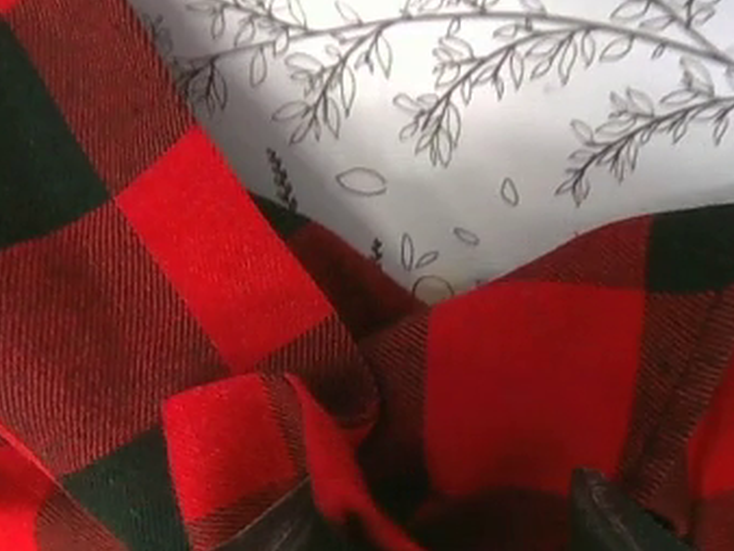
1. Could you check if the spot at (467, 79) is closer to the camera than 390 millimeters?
Yes
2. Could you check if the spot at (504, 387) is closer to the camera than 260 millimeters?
Yes
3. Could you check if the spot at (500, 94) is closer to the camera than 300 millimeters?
Yes
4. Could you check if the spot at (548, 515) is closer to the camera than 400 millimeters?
Yes
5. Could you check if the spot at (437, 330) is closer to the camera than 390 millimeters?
Yes
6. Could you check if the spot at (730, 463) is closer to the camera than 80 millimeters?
No
